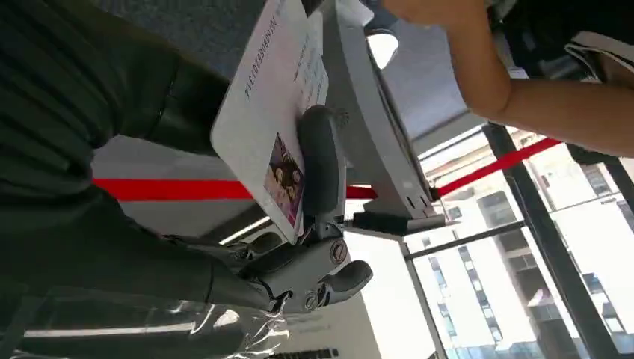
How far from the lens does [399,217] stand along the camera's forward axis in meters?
1.046

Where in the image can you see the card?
[272,111]
